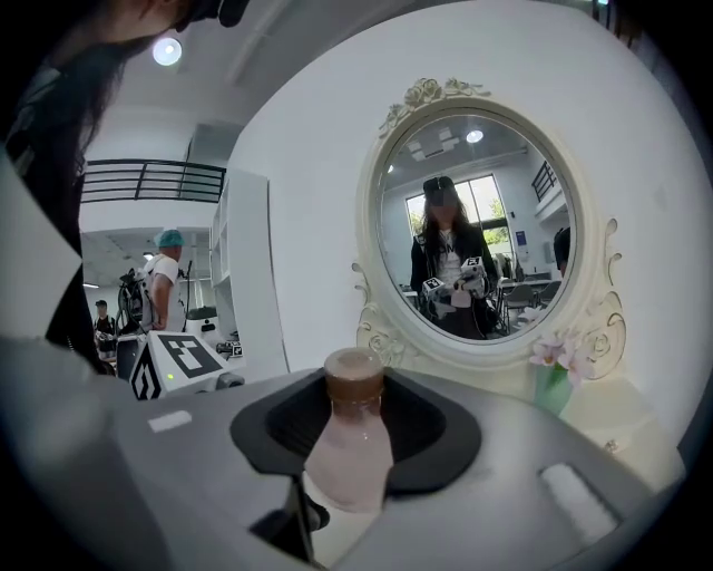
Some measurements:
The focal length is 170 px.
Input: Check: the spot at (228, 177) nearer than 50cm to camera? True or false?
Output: false
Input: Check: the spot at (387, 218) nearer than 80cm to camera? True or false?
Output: true
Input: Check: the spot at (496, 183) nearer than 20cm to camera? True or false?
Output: false
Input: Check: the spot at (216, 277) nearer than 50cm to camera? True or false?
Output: false
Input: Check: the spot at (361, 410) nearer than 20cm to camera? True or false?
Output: true
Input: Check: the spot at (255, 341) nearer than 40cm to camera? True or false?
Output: false
